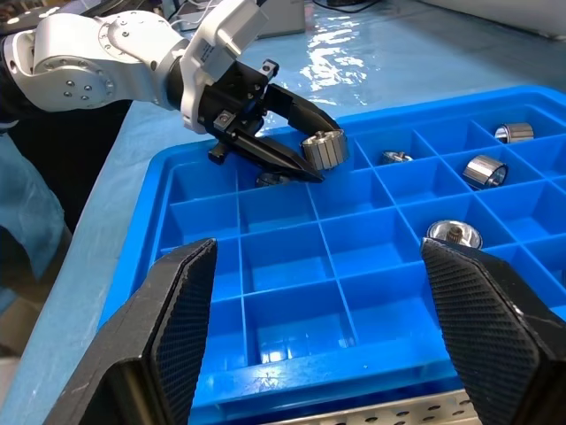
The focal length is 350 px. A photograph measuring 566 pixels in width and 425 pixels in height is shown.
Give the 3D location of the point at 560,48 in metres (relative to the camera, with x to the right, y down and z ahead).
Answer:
(0.430, -0.255, 0.519)

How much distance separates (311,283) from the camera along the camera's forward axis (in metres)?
0.196

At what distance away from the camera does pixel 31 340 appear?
9.00 inches

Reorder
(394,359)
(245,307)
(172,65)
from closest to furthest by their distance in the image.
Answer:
1. (394,359)
2. (245,307)
3. (172,65)

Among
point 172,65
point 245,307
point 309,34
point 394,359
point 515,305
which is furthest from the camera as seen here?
point 309,34

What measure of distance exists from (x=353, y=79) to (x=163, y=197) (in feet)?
1.246

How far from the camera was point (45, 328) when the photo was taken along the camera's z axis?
0.768 feet

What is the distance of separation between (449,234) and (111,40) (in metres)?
0.265

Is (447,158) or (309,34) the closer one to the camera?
(447,158)

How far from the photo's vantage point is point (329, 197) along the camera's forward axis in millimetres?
272

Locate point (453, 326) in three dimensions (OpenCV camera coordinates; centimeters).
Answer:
(4.4, 2.8, 8.6)

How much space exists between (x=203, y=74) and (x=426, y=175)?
0.588 ft

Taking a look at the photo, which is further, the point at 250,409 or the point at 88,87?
the point at 88,87

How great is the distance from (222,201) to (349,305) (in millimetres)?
118

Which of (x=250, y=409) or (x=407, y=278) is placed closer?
(x=250, y=409)

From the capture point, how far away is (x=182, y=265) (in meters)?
0.080

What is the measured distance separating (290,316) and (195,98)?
0.505 feet

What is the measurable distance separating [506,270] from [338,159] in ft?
0.583

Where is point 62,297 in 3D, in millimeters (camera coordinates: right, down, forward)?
(-159, 61, 254)

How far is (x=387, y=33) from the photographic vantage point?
674 millimetres

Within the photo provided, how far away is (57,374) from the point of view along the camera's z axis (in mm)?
206

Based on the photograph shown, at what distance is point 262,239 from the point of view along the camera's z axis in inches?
9.21

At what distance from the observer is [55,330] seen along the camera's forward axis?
0.762 feet
